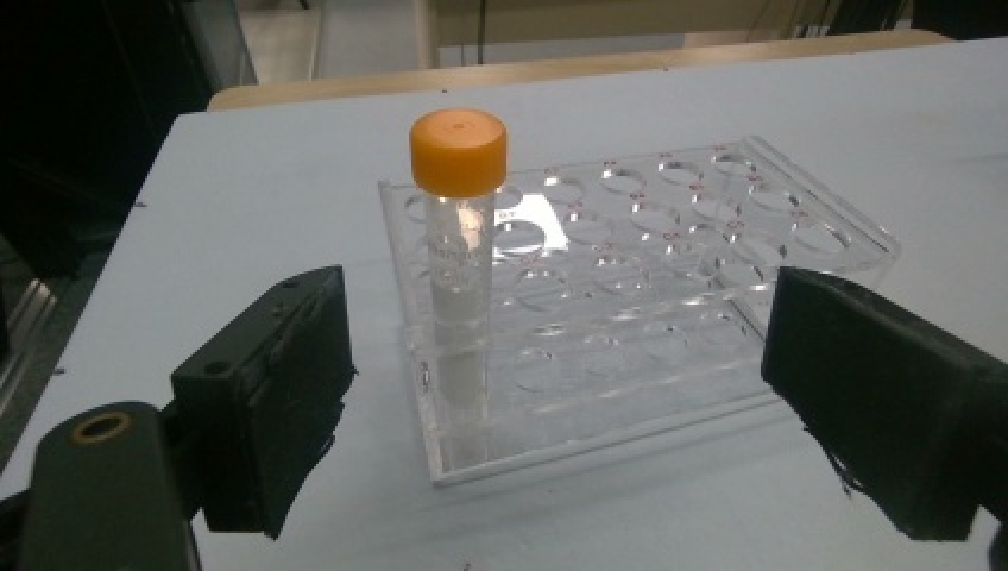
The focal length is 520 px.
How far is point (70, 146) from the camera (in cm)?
113.2
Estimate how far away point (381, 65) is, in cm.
231.3
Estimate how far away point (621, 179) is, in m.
0.194
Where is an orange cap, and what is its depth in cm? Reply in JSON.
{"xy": [457, 136], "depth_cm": 10.6}
